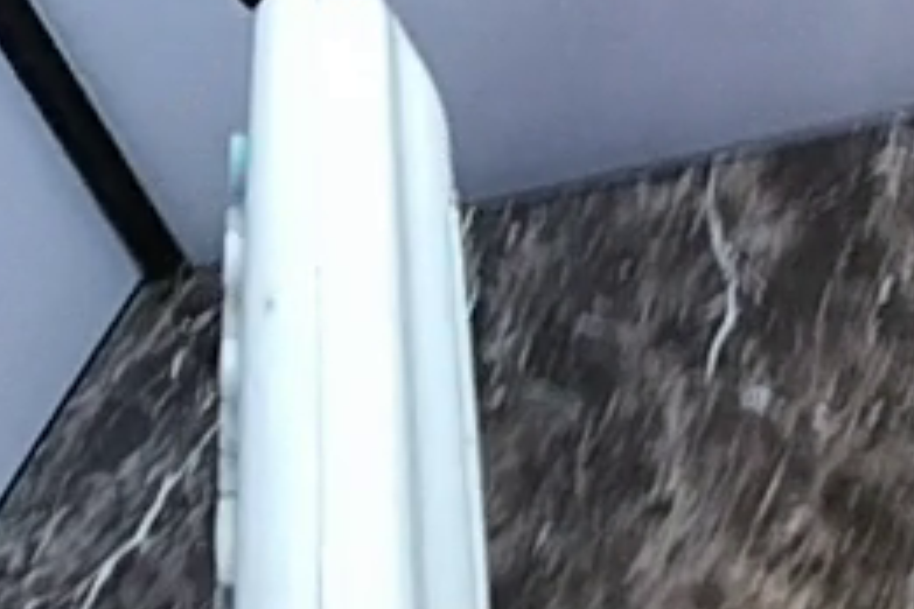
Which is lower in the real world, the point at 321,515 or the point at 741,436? the point at 741,436
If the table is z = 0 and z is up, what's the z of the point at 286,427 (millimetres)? ~349 mm
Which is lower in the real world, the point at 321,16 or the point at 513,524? the point at 513,524
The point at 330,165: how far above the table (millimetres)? ~357 mm
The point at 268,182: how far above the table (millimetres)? ~358 mm
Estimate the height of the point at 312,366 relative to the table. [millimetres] ~350 mm
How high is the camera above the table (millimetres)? ~400 mm
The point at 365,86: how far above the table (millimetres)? ~359 mm
